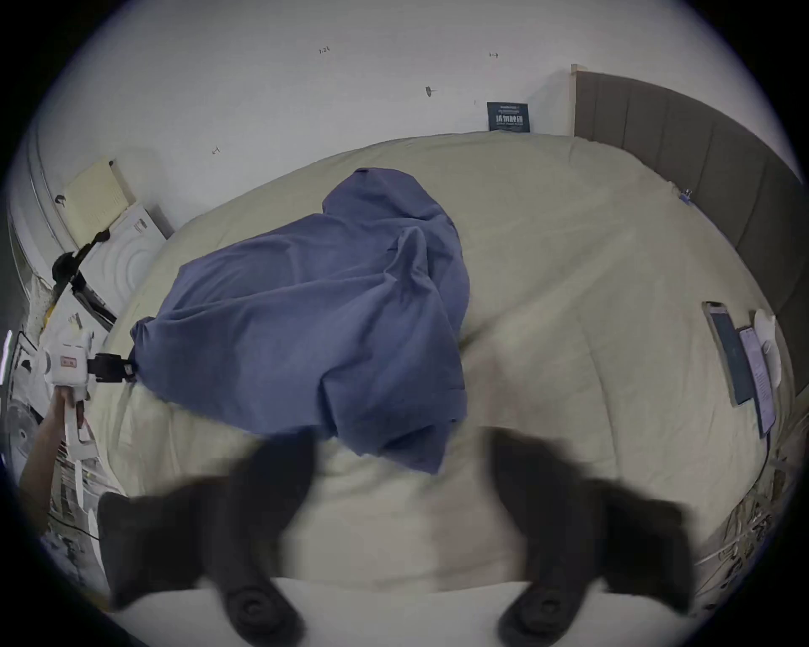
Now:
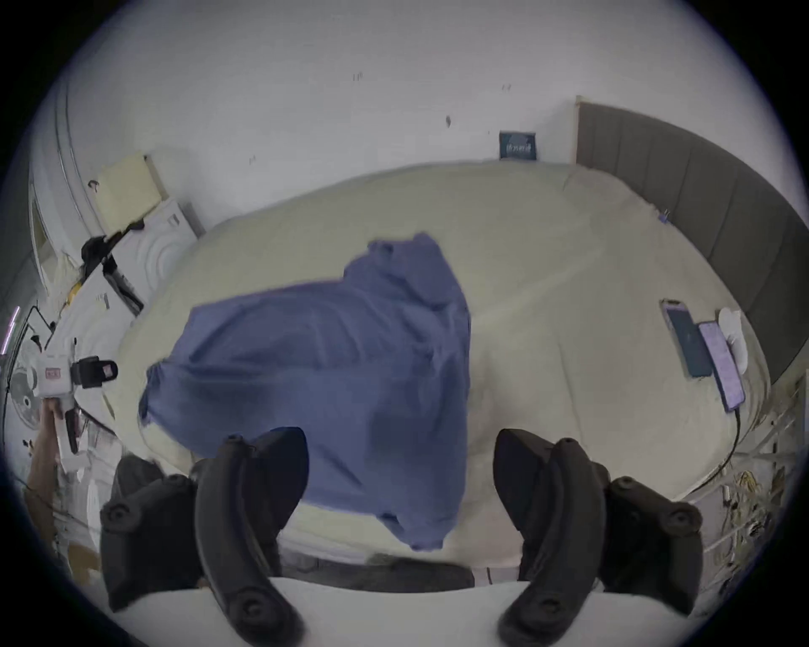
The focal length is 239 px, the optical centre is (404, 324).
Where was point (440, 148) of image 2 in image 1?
[421, 122]
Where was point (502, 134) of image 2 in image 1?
[490, 104]
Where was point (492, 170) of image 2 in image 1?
[481, 139]
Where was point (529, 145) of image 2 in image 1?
[521, 116]
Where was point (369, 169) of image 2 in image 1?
[342, 150]
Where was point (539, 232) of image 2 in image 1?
[552, 209]
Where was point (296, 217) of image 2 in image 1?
[255, 209]
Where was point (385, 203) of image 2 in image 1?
hidden
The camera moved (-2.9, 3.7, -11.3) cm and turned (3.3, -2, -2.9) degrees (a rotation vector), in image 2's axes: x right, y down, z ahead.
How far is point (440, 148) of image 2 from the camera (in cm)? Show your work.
Same point in image 1: (421, 122)
Lens distortion: too large to triangulate
Depth by eye ~ 86.0 cm
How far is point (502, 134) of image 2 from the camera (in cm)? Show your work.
Same point in image 1: (490, 104)
Lens distortion: too large to triangulate
Depth by eye ~ 77.2 cm
